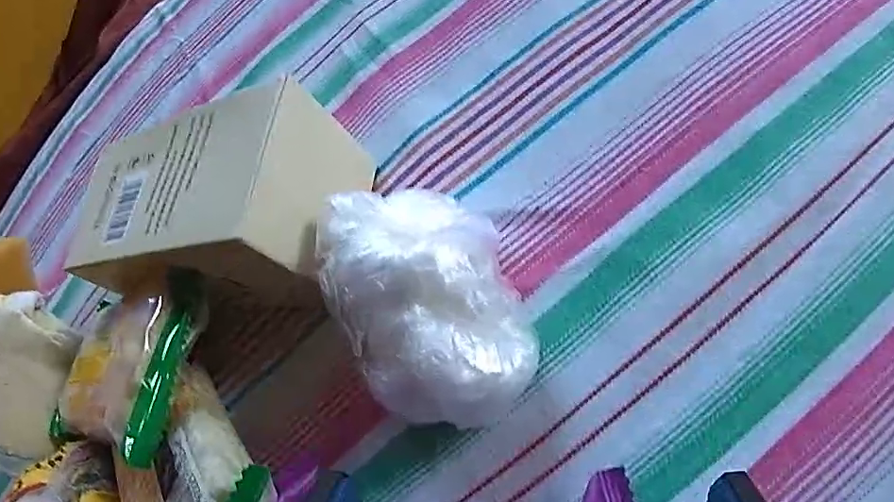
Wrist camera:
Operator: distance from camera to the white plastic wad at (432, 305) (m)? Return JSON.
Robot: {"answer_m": 0.127}
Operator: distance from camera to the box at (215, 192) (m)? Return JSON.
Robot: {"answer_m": 0.131}
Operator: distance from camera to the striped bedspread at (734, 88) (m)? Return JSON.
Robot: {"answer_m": 0.152}
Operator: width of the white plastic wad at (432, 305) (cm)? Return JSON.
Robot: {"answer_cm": 4.0}
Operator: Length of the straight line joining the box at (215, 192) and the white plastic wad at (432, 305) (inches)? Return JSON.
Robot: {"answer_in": 2.6}
